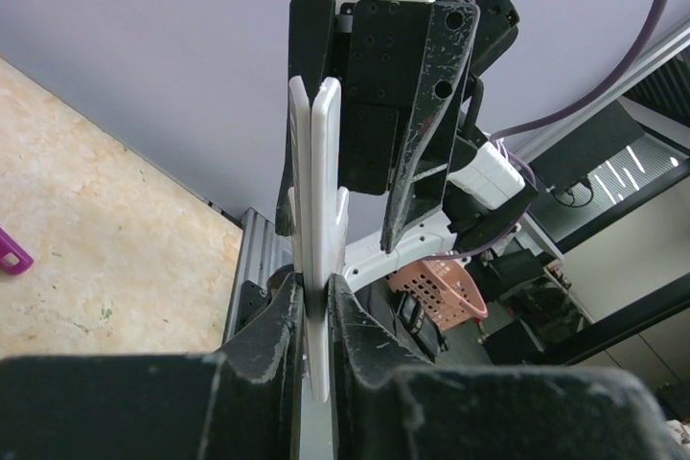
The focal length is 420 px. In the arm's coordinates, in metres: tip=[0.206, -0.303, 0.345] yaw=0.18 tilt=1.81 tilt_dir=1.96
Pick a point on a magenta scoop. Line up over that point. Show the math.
Magenta scoop: at (14, 261)
Where the gripper would land: below the image
Offset right in the image: about -0.133 m
Offset up in the image: about 0.218 m
Image right, in the arm's axes = (cos(yaw), sin(yaw)) = (cos(0.18), sin(0.18)) = (0.984, 0.179)
Image up, in the arm's axes = (-sin(yaw), cos(yaw)) = (-0.179, 0.984)
Move = offset right * image right + offset up * image up = -0.133 * (0.984, 0.179) + 0.218 * (-0.179, 0.984) = (-0.170, 0.191) m
Goal = tip + move = (0.206, -0.303) + (-0.170, 0.191) = (0.036, -0.112) m
Distance to move = sqrt((-0.170)^2 + 0.191^2) = 0.256 m
Lined up before the move (within 0.02 m)? 0.256 >= 0.02, so no
